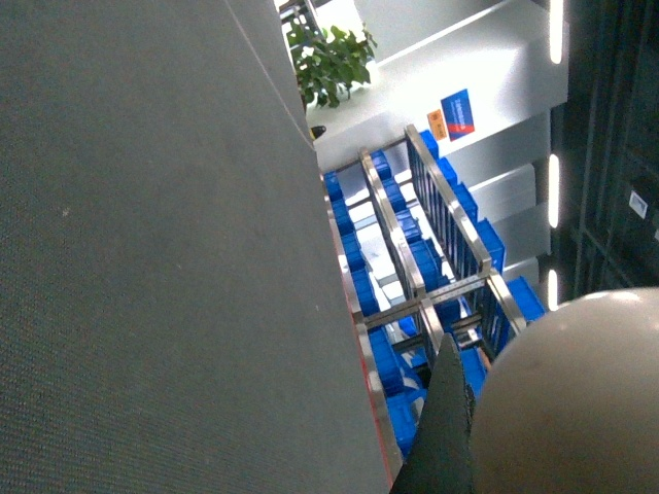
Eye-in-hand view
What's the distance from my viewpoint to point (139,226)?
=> 13.5 inches
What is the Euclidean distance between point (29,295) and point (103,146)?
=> 6.9 inches
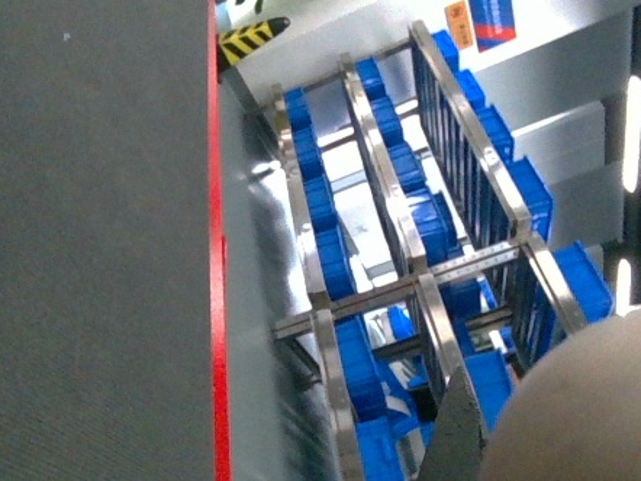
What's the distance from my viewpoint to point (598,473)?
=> 3.0 inches
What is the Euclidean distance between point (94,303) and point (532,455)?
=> 11.9 inches
